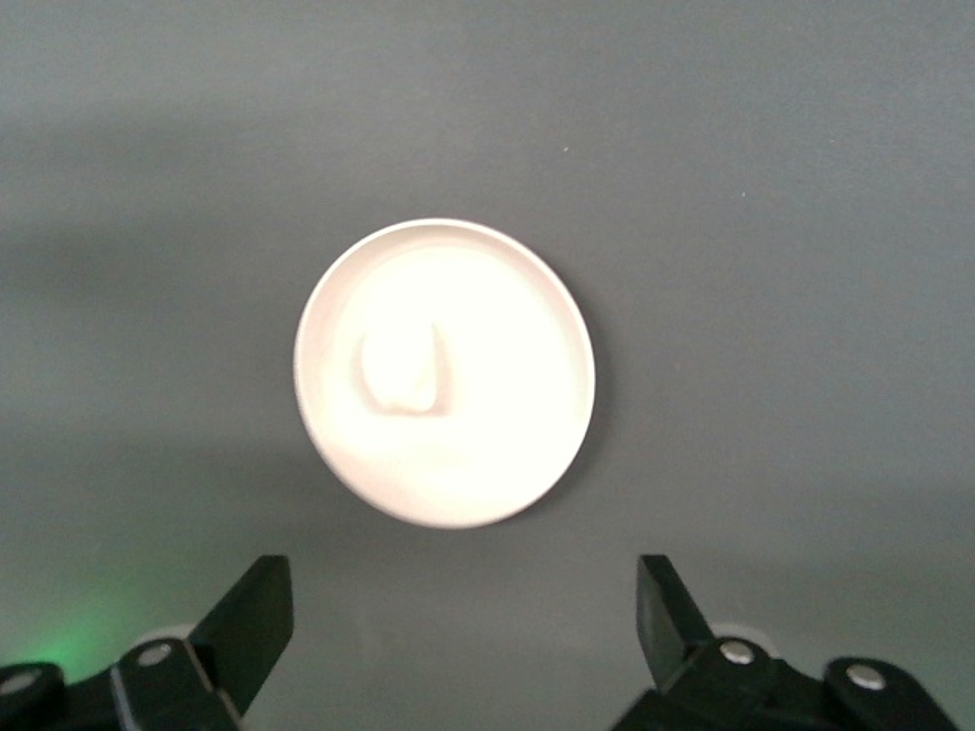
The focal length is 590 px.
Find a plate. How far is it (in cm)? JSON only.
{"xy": [445, 369], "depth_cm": 39.0}
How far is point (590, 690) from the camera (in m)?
0.410
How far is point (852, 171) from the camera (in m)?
0.327
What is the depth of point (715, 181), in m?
0.342
